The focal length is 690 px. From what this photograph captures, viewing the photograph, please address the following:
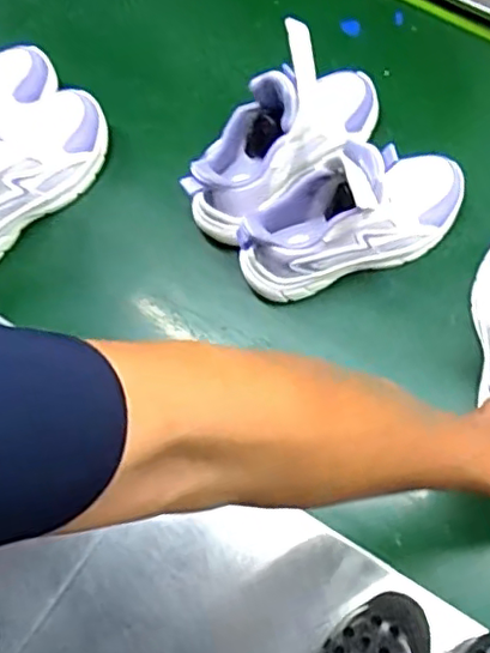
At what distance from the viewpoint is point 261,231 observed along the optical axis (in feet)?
2.009

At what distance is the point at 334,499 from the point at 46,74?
61.7 centimetres

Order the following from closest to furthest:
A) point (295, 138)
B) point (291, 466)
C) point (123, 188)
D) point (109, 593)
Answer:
point (291, 466) → point (109, 593) → point (295, 138) → point (123, 188)

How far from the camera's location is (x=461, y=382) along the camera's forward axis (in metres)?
0.621

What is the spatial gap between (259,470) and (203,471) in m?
0.027

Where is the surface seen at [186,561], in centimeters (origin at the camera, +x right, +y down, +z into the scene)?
(-4.4, 19.5, 57.8)

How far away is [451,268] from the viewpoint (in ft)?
2.184

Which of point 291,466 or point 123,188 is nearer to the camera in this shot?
point 291,466

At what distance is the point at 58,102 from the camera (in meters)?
0.748

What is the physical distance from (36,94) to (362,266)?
38.9cm

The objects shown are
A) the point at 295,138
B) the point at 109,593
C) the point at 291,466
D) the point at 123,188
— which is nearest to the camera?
the point at 291,466

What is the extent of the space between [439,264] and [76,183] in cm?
38.3

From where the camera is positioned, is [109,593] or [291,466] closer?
[291,466]

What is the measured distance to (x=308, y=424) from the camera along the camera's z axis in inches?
12.10

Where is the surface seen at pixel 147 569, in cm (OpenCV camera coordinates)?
(-7.5, 20.1, 58.0)

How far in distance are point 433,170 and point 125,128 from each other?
0.356 metres

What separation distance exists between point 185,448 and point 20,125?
1.792ft

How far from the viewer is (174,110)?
80.0cm

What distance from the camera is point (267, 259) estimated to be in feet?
2.090

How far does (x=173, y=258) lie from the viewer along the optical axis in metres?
0.738

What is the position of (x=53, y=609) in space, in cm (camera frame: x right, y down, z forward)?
(-15.0, 23.0, 58.0)

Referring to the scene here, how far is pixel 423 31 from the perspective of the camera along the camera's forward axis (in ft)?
2.519
